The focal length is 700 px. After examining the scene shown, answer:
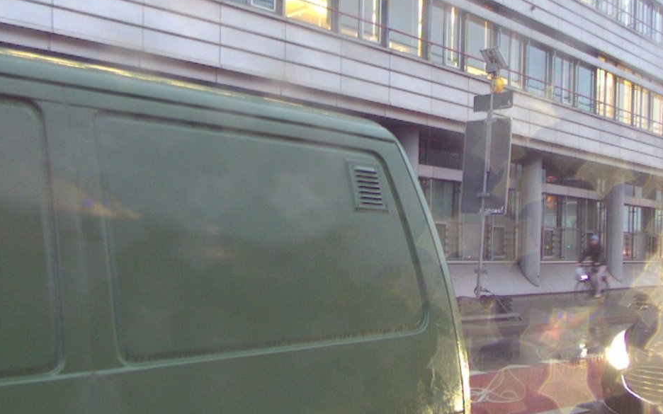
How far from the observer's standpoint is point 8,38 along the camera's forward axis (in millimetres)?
1440

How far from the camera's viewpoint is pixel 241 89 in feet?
5.78

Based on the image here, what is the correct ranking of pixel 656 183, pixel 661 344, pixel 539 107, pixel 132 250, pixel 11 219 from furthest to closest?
pixel 656 183 → pixel 539 107 → pixel 661 344 → pixel 132 250 → pixel 11 219

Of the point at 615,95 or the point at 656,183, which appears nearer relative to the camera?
the point at 615,95

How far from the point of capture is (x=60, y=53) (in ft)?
4.97

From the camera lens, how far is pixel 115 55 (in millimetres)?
1525

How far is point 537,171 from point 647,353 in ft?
54.7

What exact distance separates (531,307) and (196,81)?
17.2 m

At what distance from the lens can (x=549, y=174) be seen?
23.4 m

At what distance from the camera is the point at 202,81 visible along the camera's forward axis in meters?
1.79

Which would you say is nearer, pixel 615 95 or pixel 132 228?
pixel 132 228

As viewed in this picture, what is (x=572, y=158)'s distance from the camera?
2336 cm

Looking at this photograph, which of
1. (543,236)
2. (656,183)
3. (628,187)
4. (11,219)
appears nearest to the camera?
(11,219)

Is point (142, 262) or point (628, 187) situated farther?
point (628, 187)

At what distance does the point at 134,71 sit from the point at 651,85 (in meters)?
27.7

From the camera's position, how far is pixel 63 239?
1.24 m

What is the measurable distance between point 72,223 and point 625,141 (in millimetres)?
25366

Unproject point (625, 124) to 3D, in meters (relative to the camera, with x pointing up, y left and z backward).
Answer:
(2.71, -10.05, -24.37)

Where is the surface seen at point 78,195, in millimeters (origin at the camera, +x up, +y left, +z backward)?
(18, 465, -1296)

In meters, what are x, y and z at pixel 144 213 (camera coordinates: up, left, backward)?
(-0.01, 0.37, -1.38)

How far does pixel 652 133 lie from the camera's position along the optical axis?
2602cm

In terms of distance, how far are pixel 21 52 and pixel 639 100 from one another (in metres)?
30.2

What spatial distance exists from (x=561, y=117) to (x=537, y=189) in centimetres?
218
